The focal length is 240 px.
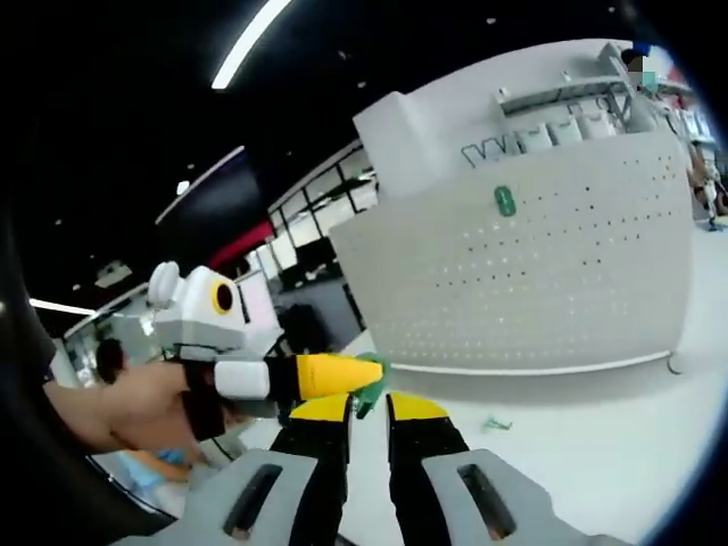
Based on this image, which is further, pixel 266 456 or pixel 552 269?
pixel 552 269

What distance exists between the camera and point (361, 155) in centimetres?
354.5

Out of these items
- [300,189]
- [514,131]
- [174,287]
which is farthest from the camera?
[300,189]

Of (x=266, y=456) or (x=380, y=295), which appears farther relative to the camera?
(x=380, y=295)

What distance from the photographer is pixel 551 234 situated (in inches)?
10.32

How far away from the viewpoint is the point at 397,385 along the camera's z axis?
50.6cm

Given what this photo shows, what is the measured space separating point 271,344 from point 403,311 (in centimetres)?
50.2

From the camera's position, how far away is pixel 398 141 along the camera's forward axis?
2.448 meters

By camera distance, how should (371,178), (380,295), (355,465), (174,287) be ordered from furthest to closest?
(371,178), (380,295), (355,465), (174,287)

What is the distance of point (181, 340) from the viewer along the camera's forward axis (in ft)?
0.402

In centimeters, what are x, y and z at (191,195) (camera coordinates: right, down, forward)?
(-64.4, -31.6, 66.4)

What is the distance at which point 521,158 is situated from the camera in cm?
24.7

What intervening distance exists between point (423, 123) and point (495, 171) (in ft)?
9.109

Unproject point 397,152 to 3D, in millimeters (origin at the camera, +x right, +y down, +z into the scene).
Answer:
(342, -1503, 2519)

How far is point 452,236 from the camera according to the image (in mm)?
362

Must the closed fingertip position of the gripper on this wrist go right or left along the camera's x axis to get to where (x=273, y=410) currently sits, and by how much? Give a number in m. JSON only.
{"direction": "left", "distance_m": 0.071}

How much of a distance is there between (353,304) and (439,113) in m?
2.425

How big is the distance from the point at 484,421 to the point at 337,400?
1.138ft

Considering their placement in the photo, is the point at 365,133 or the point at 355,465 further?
the point at 365,133

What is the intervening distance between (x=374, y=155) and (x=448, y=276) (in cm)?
276.5

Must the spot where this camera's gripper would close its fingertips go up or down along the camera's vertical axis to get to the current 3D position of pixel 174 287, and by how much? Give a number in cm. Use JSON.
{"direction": "up", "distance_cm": 5.1}

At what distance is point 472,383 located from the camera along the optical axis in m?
0.411

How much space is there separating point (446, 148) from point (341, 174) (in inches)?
81.71

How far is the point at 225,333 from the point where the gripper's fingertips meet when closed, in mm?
131

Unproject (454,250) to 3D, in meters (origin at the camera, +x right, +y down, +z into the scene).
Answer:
(0.139, -0.050, 0.369)

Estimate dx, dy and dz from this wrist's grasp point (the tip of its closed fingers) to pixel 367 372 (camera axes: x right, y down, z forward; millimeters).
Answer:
(-11, -4, 2)

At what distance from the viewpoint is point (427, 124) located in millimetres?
2388
